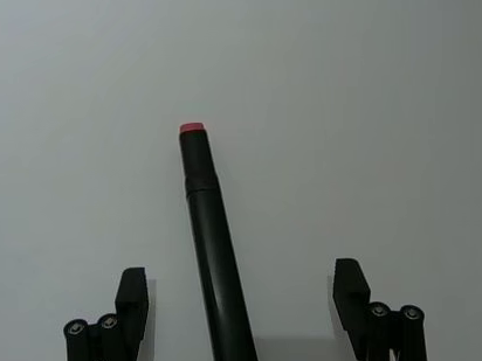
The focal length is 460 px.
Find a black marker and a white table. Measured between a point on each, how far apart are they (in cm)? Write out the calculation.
Black marker: at (212, 237), depth ≈ 19.6 cm
White table: at (421, 74), depth ≈ 28.9 cm
Gap across the image ≈ 15.3 cm
Depth gap = 28.9 - 19.6 = 9.3 cm
Total distance = √(gap across the image² + depth gap²) = √(15.3² + 9.3²) = 17.9 cm
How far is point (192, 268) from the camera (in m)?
0.21
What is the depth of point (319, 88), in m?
0.27
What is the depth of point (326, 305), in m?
0.20
